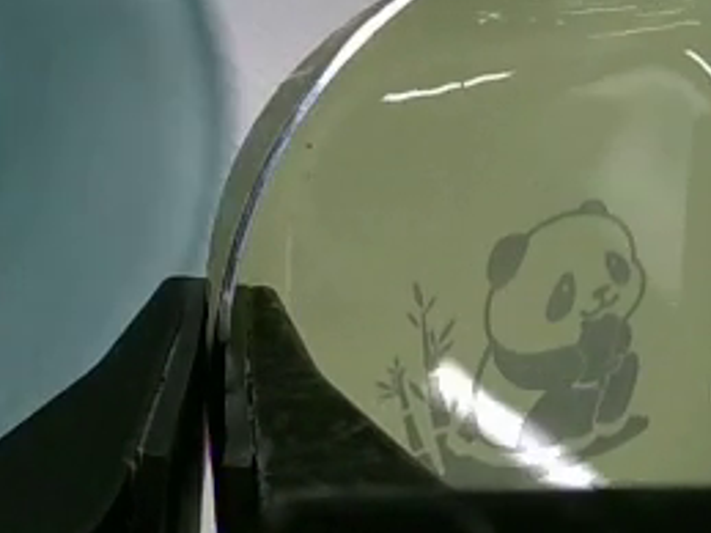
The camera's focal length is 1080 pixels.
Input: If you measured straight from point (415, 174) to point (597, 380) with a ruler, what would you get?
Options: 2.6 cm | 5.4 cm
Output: 5.4 cm
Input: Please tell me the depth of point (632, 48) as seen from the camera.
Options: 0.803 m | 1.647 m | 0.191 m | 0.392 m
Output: 0.191 m
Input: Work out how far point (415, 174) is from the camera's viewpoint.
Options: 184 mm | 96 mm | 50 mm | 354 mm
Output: 184 mm
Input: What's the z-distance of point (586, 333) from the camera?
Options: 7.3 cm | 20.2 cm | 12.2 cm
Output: 20.2 cm
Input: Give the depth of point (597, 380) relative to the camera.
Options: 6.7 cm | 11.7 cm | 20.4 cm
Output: 20.4 cm
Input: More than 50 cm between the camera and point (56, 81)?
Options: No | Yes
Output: No
